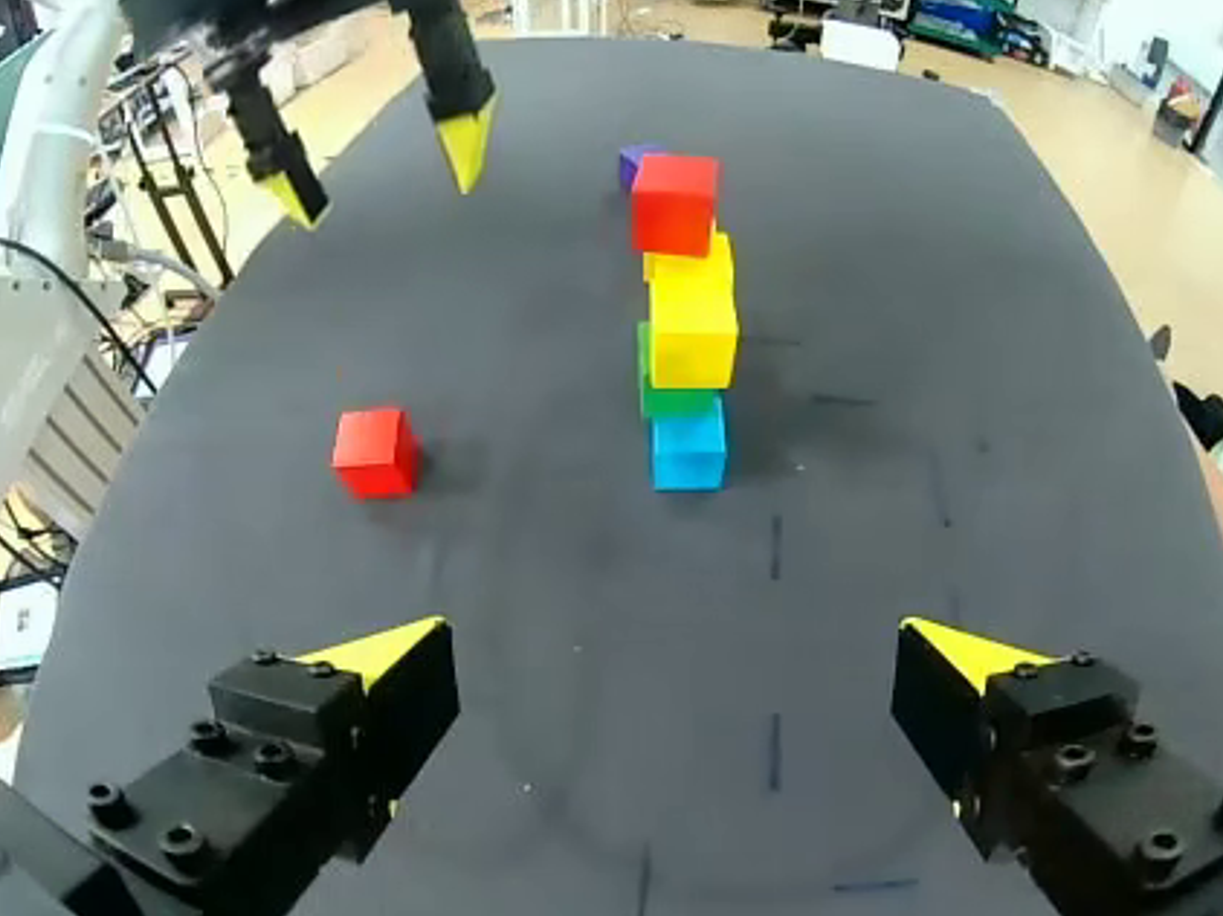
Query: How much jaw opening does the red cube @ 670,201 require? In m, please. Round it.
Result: 0.03 m.
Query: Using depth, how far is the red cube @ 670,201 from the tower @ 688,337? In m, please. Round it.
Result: 0.05 m.
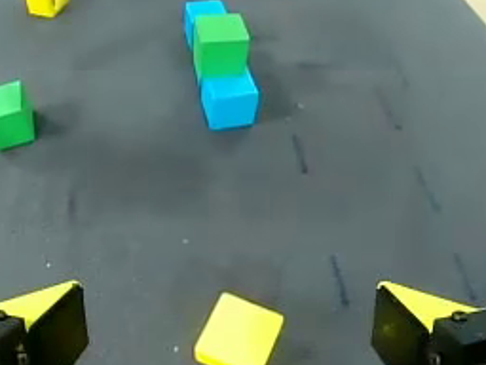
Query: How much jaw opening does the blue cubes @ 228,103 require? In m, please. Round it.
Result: 0.03 m.
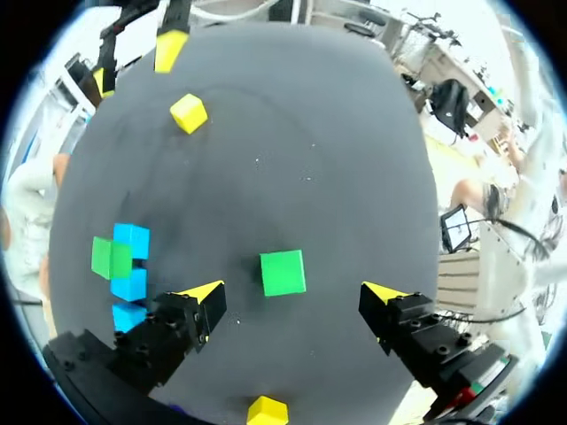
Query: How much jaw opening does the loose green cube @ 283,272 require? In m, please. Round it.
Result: 0.03 m.
